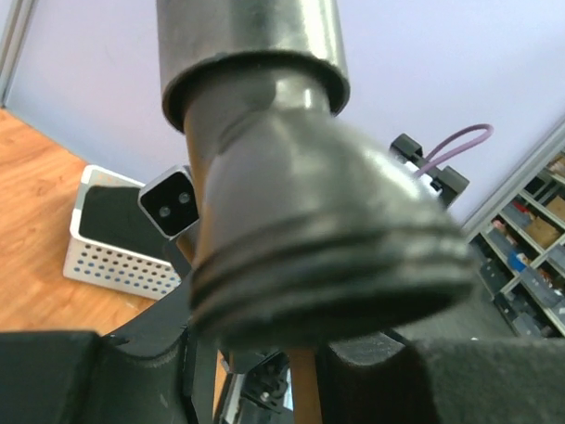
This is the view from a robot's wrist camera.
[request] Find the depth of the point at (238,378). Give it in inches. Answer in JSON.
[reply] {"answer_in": 23.6}
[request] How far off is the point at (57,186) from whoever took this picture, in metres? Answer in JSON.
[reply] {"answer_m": 0.707}
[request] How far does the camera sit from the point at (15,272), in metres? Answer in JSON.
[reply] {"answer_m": 0.514}
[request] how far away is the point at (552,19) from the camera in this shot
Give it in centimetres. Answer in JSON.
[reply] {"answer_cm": 72.2}
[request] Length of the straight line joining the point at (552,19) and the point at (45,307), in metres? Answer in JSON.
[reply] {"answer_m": 0.928}
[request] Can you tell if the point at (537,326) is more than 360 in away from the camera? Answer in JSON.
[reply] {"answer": false}
